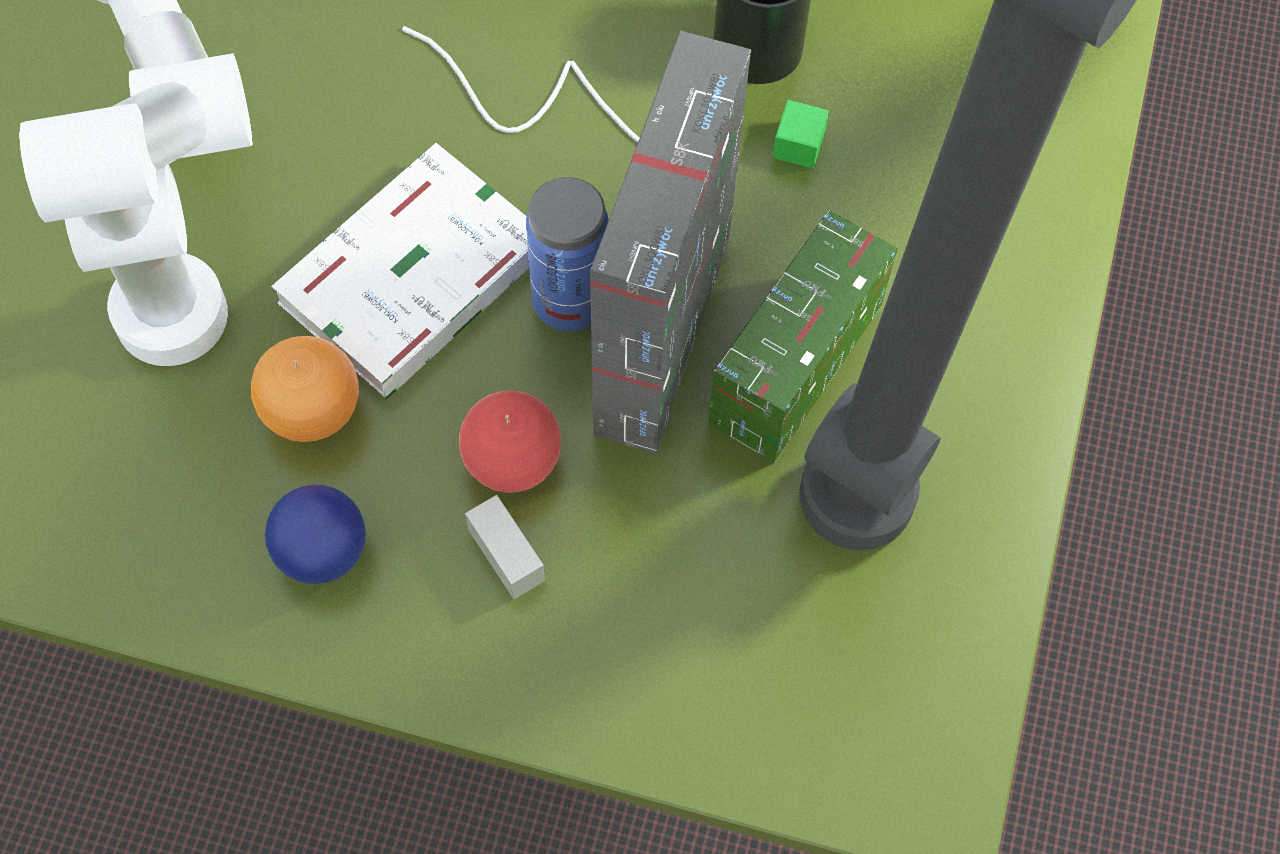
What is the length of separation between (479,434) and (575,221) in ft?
0.574

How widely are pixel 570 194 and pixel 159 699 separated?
1.009 meters

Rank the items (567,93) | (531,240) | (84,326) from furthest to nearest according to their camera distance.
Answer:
(567,93)
(84,326)
(531,240)

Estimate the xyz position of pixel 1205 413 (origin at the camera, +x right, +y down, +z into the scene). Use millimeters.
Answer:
(702, -17, 2269)

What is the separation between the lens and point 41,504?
4.647 ft

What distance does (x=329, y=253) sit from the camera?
147.9 cm

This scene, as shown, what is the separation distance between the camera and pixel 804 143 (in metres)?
1.524

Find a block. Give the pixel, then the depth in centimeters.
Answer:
[505,547], 137.0 centimeters

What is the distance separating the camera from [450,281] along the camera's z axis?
4.823ft

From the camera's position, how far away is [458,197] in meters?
1.503

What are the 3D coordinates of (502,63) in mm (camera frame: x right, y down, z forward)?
(-120, -317, 1593)

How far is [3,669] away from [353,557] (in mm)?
937

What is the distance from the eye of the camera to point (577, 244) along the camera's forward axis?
1359 millimetres

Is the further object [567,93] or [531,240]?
[567,93]

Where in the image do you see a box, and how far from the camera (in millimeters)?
(800, 335), 1379 millimeters

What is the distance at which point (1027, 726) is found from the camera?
2101mm

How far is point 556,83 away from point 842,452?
469 mm

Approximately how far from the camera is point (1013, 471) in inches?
56.68
